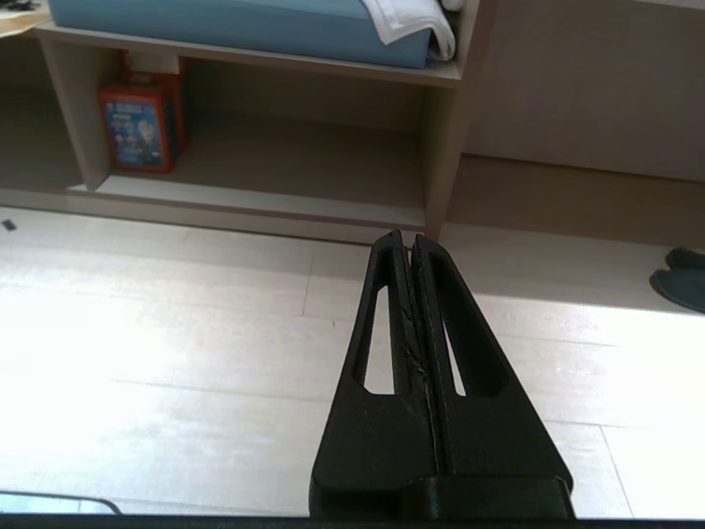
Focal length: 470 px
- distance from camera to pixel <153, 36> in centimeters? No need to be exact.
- It's about 90 cm away.
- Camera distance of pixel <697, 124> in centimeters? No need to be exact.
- The camera is 143 cm from pixel <697, 124>.
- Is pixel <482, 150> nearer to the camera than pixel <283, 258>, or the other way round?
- Pretty sure it's pixel <283, 258>.
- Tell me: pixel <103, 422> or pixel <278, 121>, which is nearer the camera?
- Should be pixel <103, 422>.
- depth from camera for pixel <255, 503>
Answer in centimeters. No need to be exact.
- 70 cm or so.
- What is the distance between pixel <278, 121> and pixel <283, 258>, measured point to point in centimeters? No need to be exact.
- Best guess: 54 cm.
